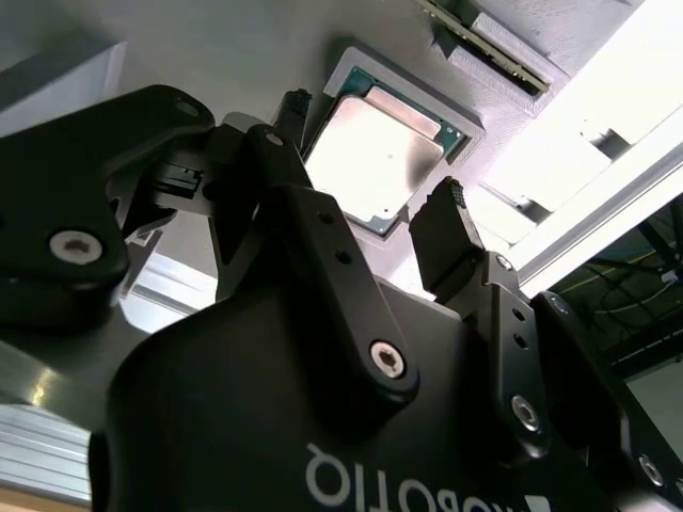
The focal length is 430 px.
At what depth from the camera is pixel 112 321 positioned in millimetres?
67

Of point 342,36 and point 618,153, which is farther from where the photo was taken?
point 618,153

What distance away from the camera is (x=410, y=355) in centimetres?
7.2

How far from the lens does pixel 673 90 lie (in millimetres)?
156

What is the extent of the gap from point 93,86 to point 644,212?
0.751 feet

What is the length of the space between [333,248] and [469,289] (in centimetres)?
5.4

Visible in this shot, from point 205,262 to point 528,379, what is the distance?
0.17 metres

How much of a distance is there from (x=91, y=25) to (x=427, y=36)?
0.12m

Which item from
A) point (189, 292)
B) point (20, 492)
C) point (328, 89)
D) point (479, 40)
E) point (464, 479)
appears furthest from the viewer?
point (20, 492)

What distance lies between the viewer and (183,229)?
200mm

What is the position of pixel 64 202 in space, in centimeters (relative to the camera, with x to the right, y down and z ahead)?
(-4.4, -0.8, 6.6)

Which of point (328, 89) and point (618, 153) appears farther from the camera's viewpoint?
point (618, 153)

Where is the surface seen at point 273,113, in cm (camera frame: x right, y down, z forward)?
(-2.5, -5.4, 16.1)

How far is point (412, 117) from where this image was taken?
0.482 feet

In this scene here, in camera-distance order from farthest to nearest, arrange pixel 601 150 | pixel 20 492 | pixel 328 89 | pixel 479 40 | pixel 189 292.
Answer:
pixel 20 492, pixel 189 292, pixel 601 150, pixel 328 89, pixel 479 40

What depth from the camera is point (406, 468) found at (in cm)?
6.4

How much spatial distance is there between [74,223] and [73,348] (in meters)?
0.02

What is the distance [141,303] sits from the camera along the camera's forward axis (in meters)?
0.25

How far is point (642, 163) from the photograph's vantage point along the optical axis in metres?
0.17

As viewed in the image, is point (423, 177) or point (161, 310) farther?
point (161, 310)

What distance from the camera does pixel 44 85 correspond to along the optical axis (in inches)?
4.54

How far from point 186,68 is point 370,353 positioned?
13.2cm

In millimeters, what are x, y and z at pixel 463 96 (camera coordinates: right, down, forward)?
(45, -57, 153)
